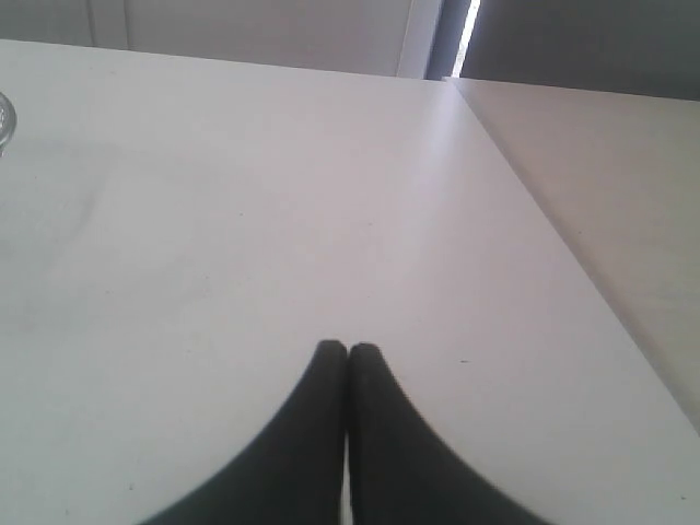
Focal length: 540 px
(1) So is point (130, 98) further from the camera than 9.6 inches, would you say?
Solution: Yes
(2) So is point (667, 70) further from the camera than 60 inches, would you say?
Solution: No
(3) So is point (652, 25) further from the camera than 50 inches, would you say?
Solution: No
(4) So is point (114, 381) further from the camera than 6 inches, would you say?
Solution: Yes
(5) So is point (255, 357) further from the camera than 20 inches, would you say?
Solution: No
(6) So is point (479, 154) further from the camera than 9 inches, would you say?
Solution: Yes
